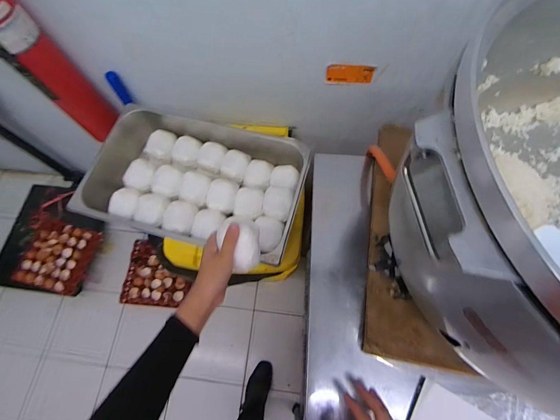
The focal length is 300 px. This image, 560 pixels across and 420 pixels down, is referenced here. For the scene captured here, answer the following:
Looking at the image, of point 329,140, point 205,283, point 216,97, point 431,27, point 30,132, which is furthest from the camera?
point 30,132

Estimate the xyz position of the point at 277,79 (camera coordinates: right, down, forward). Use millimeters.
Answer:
(-9, -376, 853)

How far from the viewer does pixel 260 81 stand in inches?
34.11

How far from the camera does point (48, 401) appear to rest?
4.405 ft

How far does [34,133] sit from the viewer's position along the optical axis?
1325 millimetres

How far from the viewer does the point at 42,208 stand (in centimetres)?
153.0

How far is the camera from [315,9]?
630mm

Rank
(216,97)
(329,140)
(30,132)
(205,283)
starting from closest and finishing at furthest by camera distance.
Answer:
1. (205,283)
2. (216,97)
3. (329,140)
4. (30,132)

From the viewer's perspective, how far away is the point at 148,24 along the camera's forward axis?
70.1 cm

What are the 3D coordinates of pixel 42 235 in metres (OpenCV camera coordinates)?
(-1.126, 0.121, 1.410)

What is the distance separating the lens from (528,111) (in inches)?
18.05

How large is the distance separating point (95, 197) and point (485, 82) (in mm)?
857

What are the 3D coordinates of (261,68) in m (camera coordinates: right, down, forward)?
(-0.053, -0.396, 0.829)

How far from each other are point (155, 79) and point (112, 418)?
2.614 ft

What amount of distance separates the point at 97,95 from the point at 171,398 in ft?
3.892

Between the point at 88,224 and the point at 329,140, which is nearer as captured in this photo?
the point at 329,140

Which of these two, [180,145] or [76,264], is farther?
[76,264]

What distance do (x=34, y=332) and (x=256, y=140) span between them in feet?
4.779

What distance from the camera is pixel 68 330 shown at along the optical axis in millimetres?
1435

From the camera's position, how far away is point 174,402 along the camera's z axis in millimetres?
1246

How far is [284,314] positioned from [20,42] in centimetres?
124.7

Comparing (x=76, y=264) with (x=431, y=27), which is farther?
(x=76, y=264)

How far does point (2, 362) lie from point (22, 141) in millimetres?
1013
